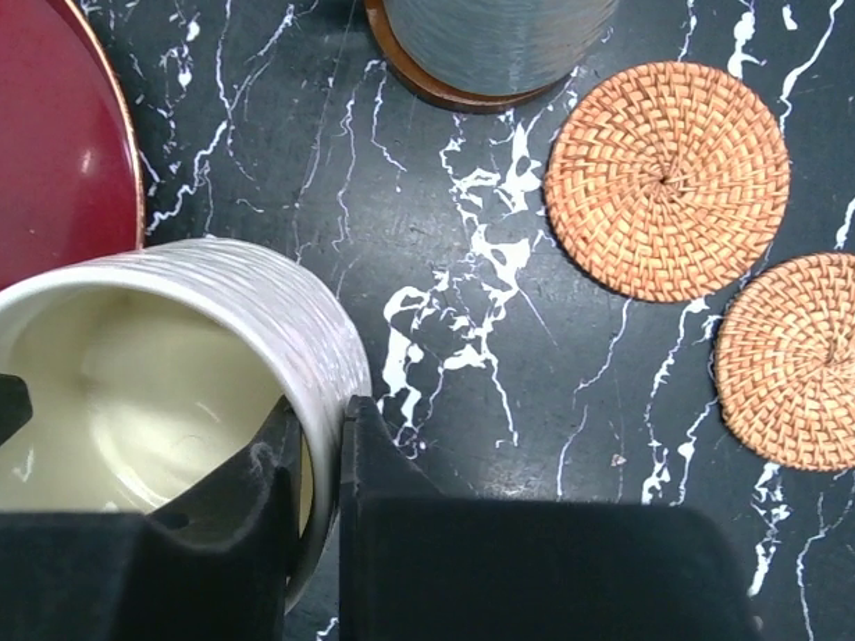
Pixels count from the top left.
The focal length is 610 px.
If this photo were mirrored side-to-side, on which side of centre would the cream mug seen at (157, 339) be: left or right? right
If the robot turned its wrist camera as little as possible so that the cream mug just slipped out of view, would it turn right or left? right
